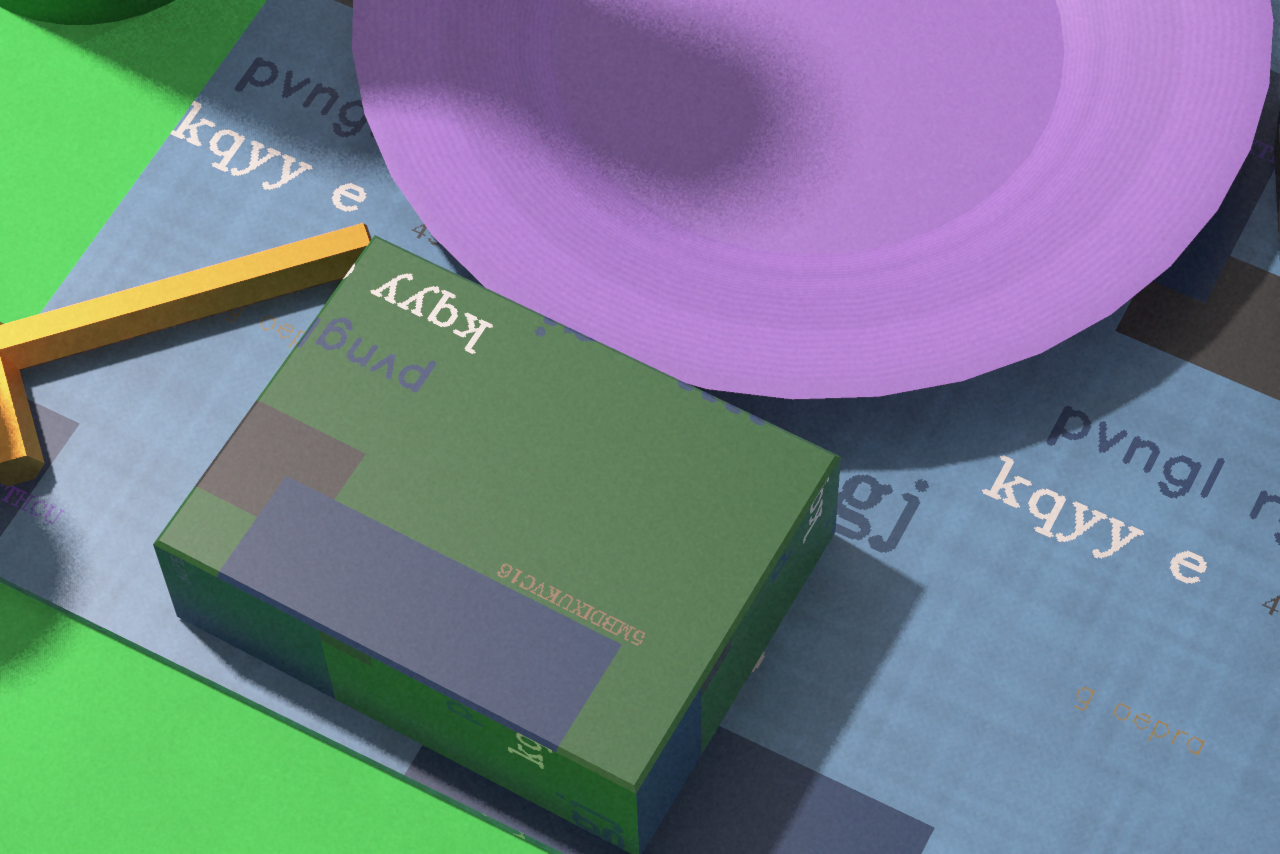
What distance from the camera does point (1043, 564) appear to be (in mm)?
532

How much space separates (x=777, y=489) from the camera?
20.02 inches

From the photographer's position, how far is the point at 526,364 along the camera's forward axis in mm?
521

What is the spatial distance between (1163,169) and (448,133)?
12.6 cm

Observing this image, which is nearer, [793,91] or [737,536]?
[737,536]

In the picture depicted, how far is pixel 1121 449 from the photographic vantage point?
1.781 feet

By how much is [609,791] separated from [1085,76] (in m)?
0.170

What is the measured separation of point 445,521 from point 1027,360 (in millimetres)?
112

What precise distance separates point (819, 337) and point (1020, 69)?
0.074 meters

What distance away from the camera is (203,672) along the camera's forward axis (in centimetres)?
52.5

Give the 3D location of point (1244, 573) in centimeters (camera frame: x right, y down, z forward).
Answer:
(10.1, 2.5, 53.1)

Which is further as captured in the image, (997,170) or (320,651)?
(997,170)

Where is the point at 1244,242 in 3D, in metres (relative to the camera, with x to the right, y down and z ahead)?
(0.108, -0.033, 0.563)

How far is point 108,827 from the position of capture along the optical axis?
514 millimetres

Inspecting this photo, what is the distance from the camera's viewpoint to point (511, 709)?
19.30 inches

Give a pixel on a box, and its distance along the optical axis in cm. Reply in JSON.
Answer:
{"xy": [503, 541], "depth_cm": 50.5}

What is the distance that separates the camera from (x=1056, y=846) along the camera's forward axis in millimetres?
507

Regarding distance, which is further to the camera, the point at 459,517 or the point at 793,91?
the point at 793,91
